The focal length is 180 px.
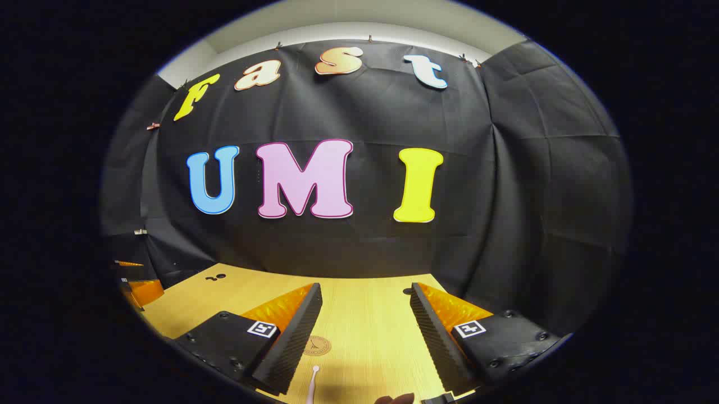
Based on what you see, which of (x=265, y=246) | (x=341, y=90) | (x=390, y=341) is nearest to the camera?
(x=390, y=341)

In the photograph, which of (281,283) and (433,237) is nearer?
(281,283)

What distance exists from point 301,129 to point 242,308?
61.4cm

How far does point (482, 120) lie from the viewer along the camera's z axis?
0.509 m

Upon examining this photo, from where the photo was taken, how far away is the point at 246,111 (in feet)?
1.512

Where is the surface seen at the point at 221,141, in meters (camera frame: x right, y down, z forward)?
(-0.502, -0.266, 0.465)

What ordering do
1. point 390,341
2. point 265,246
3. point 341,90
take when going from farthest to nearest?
point 265,246
point 341,90
point 390,341

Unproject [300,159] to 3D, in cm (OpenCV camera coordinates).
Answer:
(-18.2, -16.4, 50.9)

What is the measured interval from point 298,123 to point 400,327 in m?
0.689

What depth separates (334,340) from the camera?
0.916 feet

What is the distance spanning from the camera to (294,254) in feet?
1.914

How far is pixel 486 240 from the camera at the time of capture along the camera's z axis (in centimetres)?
57.9

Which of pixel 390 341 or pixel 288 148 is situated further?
pixel 288 148

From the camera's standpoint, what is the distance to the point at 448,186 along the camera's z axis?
0.571 meters

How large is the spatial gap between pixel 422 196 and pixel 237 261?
744 millimetres

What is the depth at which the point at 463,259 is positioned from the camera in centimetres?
63.8

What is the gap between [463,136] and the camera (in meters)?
0.529

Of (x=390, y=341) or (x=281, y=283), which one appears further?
(x=281, y=283)

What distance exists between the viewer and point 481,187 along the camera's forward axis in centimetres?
57.2

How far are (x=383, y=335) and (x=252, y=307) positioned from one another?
34.2cm

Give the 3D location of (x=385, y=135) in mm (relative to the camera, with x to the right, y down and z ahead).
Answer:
(75, -248, 512)

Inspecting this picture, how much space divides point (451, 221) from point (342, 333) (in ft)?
1.779

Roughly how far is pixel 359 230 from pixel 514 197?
1.998 feet
